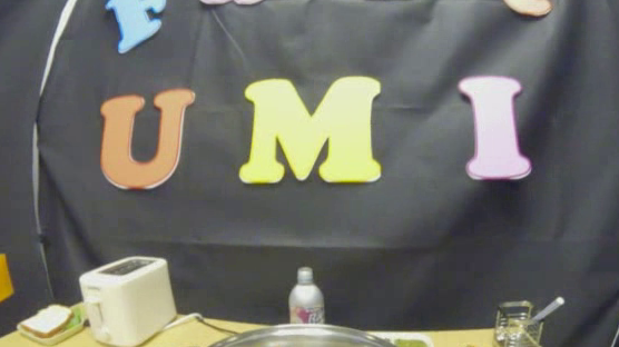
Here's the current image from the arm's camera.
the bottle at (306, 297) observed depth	58.5 centimeters
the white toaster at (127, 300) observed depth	59.6 centimeters
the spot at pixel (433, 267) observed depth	79.1 centimeters
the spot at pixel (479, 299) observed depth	75.3 centimeters
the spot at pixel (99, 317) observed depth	55.5 centimeters
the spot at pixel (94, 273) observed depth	61.8 centimeters
